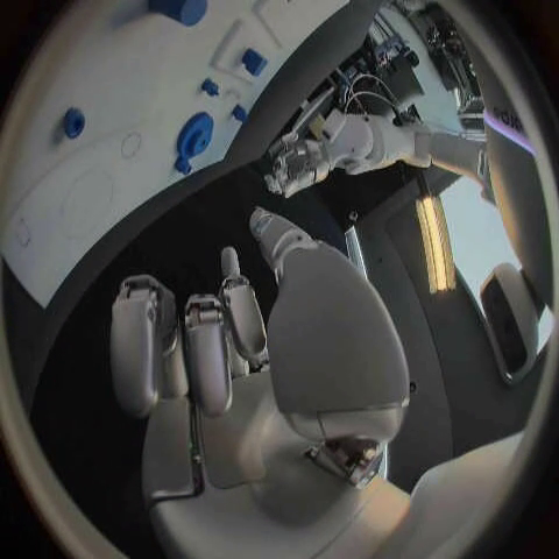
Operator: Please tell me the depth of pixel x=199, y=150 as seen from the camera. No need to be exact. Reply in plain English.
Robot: That's 18 cm.
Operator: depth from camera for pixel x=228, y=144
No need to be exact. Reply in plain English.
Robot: Estimated at 30 cm.
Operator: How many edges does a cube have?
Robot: 12
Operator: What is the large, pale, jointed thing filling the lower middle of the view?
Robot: It is a robot hand with several fingers.
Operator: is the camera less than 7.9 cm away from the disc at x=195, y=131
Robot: No
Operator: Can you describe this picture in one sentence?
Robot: A fisheye view shows a robot hand with pale, jointed fingers in the foreground, another robot hand beyond it, and a white surface holding several blue parts.
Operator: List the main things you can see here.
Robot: Two robot hands, a white surface, blue parts, a lit yellowish strip, cables
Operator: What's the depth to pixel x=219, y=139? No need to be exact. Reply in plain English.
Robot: Approximately 25 cm.
